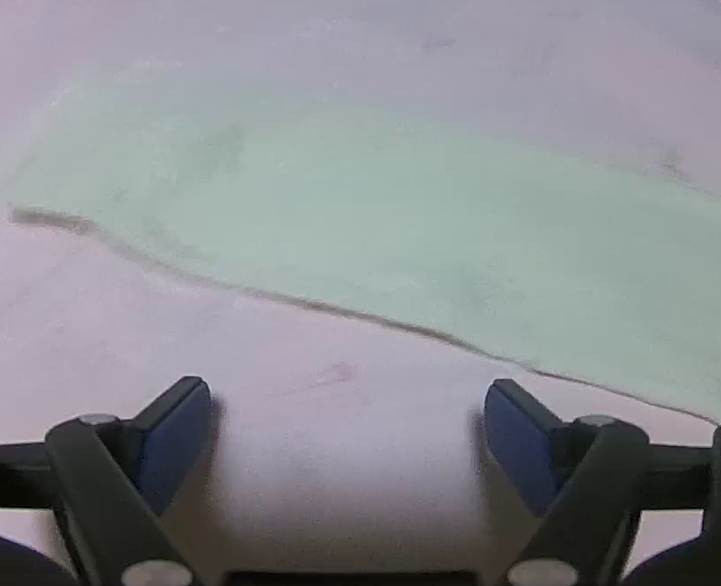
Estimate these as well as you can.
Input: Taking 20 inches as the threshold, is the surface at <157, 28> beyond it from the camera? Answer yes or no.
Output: No.
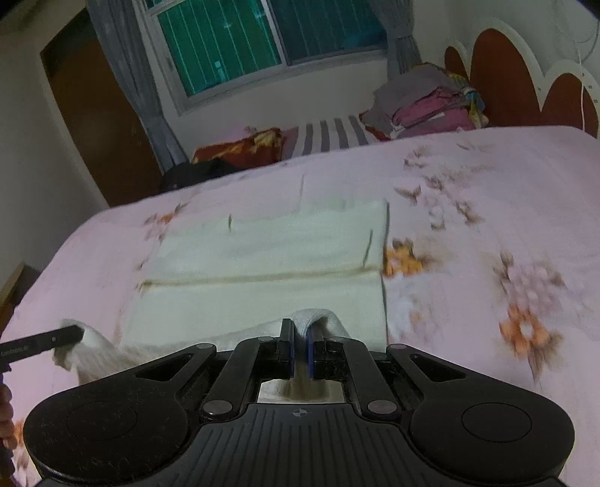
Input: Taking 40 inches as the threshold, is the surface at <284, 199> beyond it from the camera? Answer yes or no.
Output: No.
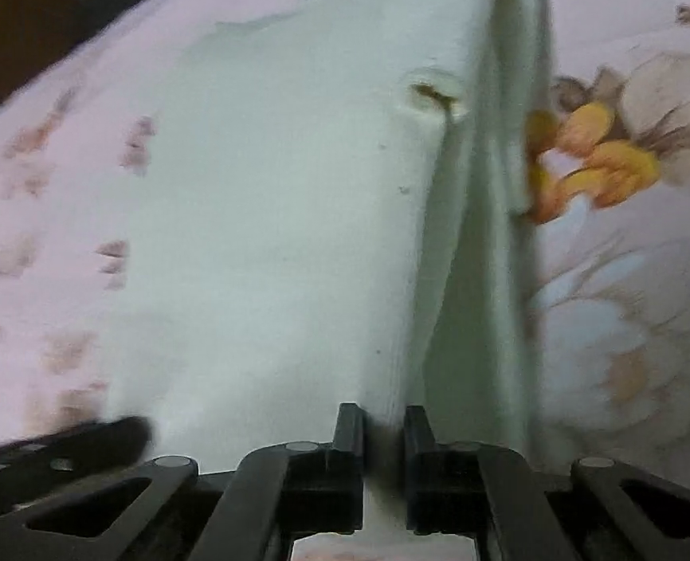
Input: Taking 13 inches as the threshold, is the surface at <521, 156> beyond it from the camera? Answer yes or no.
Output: No.
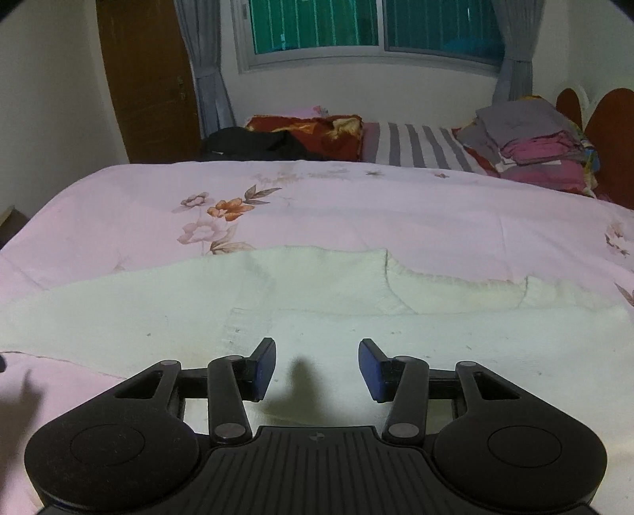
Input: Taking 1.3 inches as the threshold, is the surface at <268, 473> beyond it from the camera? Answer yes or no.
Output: Yes.
